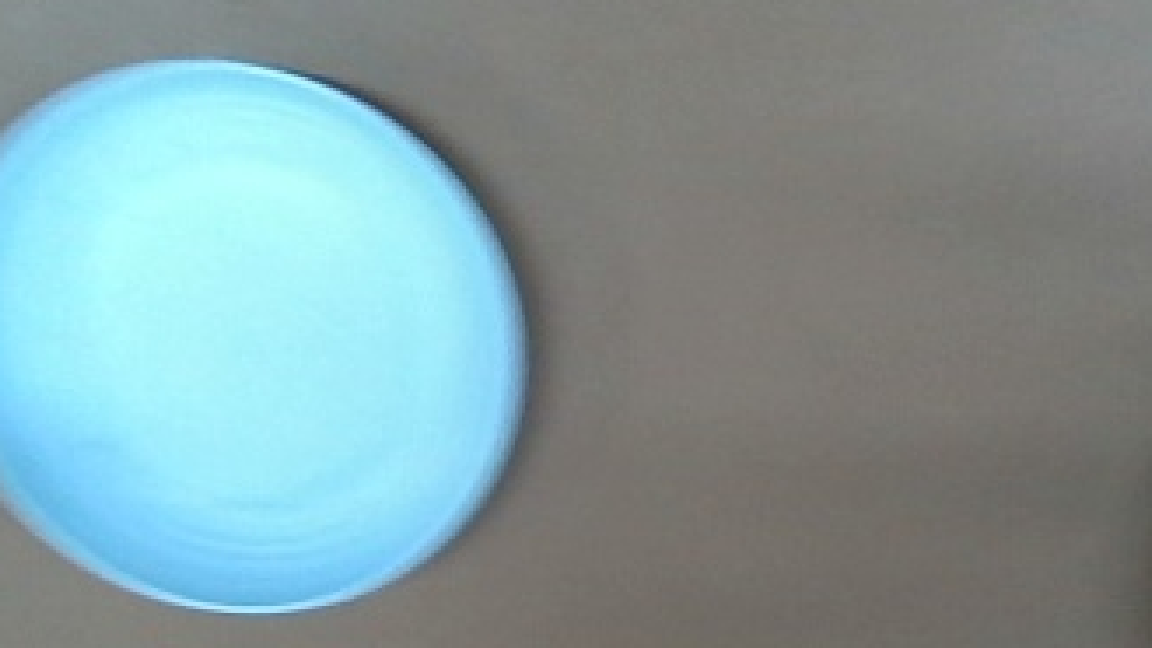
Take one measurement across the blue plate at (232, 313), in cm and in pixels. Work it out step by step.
Real size ≈ 19.8 cm
Edge pixels: (227, 64), (227, 611)
Size in the image = 611 − 64 = 547 px
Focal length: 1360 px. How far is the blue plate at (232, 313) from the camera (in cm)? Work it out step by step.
Depth = focal length × real size ÷ size in the image = 1360 × 19.8 ÷ 547 = 49.2 cm
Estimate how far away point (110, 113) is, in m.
0.46
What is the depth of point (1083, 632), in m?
0.57
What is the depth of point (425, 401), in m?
0.50
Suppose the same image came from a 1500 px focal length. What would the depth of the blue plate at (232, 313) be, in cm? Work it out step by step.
Depth = focal length × real size ÷ size in the image = 1500 × 19.8 ÷ 547 = 54.3 cm
